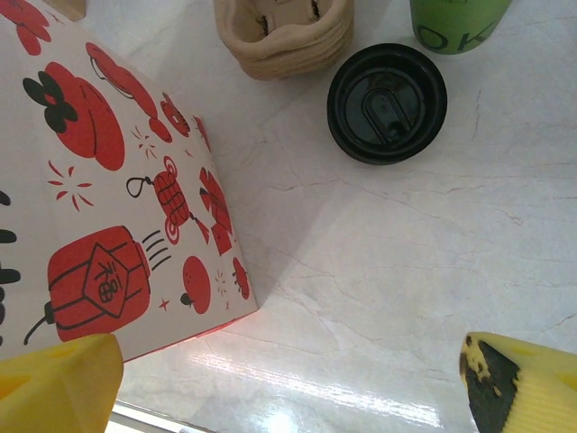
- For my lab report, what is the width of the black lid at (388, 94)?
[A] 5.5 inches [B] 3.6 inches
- B
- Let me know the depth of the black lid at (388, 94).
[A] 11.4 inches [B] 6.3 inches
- A
